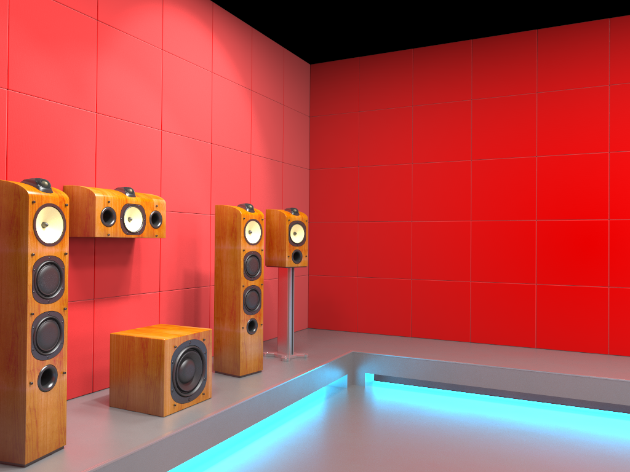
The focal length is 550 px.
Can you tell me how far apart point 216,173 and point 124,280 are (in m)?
1.10

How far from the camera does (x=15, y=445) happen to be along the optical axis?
6.44 ft

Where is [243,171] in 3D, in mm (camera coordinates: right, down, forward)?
(-548, -492, 4174)

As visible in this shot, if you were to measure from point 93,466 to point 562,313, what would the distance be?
11.4 feet

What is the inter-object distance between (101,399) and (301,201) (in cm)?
269

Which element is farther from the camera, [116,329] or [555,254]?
[555,254]

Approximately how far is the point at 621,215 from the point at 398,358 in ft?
6.38

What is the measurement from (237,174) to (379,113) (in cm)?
152

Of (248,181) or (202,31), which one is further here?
(248,181)

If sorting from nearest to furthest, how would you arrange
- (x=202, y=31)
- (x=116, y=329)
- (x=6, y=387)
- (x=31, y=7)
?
(x=6, y=387) < (x=31, y=7) < (x=116, y=329) < (x=202, y=31)

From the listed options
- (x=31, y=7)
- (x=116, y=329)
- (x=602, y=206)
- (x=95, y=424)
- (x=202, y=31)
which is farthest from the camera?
(x=602, y=206)

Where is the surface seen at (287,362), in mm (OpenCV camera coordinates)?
(-188, 855, 3672)

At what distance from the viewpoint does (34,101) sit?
102 inches

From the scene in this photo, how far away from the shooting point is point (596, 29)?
4.09m

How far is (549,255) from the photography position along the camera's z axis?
4214 millimetres

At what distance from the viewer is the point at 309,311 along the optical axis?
514cm

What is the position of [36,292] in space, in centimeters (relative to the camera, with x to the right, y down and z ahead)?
(-102, 21, 199)

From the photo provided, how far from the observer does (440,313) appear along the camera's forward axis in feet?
15.1

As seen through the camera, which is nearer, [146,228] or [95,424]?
[95,424]

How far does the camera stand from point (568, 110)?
13.7 feet

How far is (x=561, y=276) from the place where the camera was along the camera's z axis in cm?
418

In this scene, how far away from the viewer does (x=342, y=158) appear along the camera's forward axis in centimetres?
500

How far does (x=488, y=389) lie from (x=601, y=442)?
96 centimetres
